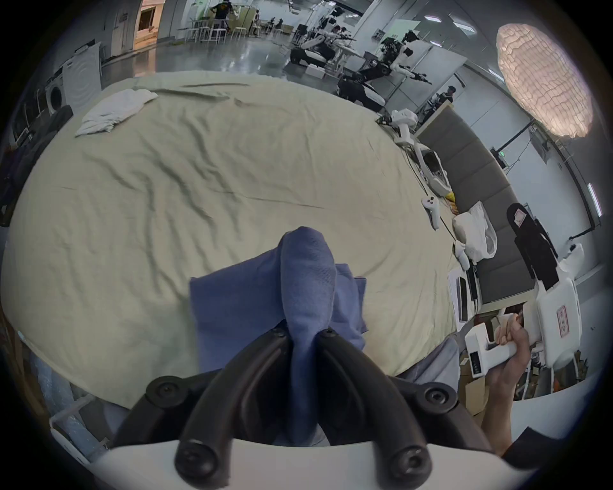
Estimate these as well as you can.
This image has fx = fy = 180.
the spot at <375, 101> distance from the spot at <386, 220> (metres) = 2.482
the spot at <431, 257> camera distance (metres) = 0.451
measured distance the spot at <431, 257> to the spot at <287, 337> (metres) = 0.525
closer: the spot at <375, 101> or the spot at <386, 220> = spot at <386, 220>
